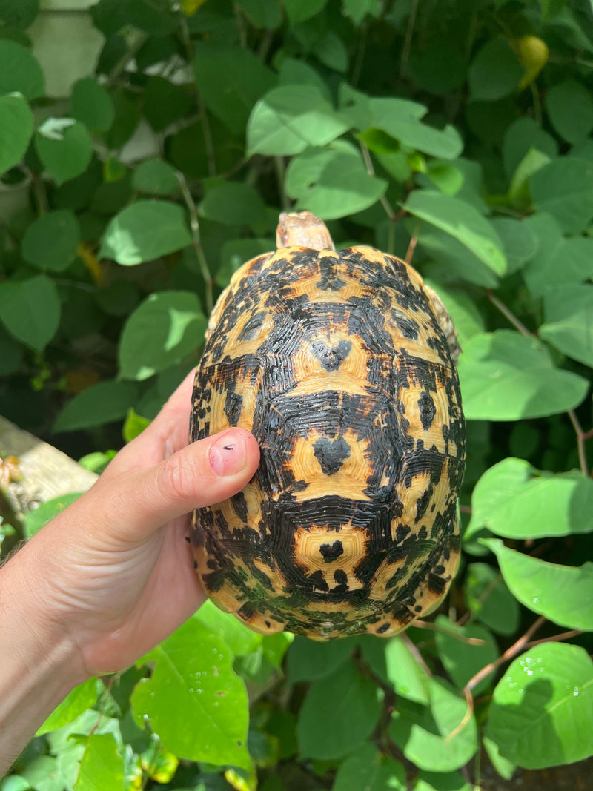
Measure the spot at pixel (548, 525) to the tortoise shell @ (332, 440), straight line. (Unit: millimetres)
They're about 131 millimeters apart.
Measure the spot at pixel (27, 485) to the green leaf @ (196, 698), straight line. (Unit: millimetres)
They're about 187 millimeters apart.
Measure the spot at pixel (211, 456) to the spot at pixel (156, 618), straight line. (Unit: millimetres)
They're about 143 millimeters apart.
Depth-wise, the spot at pixel (27, 485) or the tortoise shell @ (332, 440): which comes first?
It's the tortoise shell @ (332, 440).
